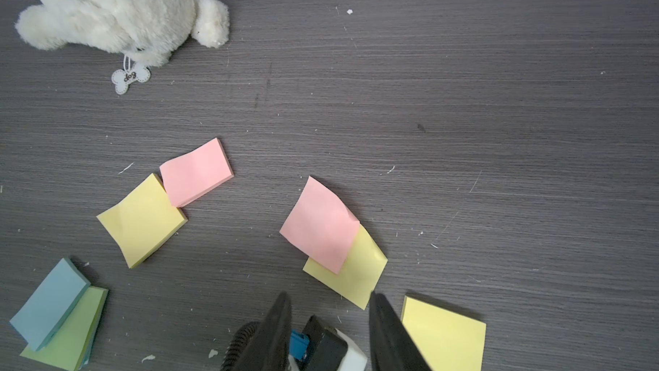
Query: How much distance separates the camera from the loose pink page seen at [319, 224]? Use millimeters. Roughly is fine.
Result: 265
Query: Is 300 millimeters more than the distance from the fingertips to the yellow page seen at [353, 273]?
Result: Yes
Query: Say whether the loose pink page seen at [319, 224] is left of the gripper.
Result: Yes
